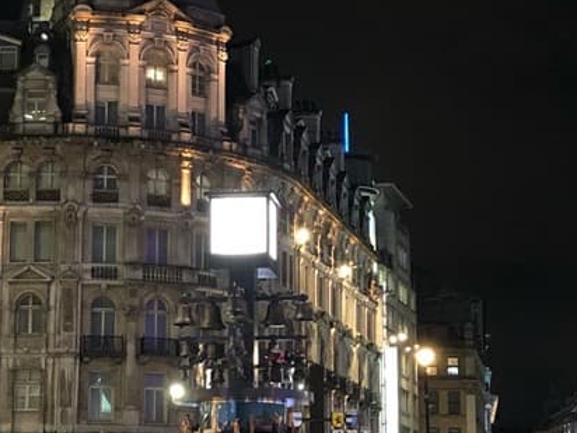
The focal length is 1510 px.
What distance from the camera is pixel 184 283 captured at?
65.6 metres

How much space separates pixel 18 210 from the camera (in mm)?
64938

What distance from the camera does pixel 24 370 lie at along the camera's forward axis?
6405 cm

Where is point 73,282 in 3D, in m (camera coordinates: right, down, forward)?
(-9.20, 2.81, 64.48)

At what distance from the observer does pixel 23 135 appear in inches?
2566

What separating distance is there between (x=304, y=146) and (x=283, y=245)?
7.15 meters

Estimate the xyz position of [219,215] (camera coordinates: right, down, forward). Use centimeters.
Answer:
(-164, -3, 3570)

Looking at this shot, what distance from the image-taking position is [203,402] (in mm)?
33872

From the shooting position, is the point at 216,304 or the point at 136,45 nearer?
the point at 216,304

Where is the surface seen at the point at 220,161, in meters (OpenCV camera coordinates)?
(-3.04, -2.44, 67.67)

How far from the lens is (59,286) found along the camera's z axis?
64.5 m

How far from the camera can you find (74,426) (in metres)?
63.4

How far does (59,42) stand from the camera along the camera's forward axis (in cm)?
6891

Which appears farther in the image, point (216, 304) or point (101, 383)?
point (101, 383)

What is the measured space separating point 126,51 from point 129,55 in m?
0.24

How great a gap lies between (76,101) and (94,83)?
1118 millimetres

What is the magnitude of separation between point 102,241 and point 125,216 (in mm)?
1461

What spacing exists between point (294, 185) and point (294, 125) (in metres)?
5.11

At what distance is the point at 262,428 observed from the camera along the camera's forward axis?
33.0 m

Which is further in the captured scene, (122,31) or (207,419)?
(122,31)

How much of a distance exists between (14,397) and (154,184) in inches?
434
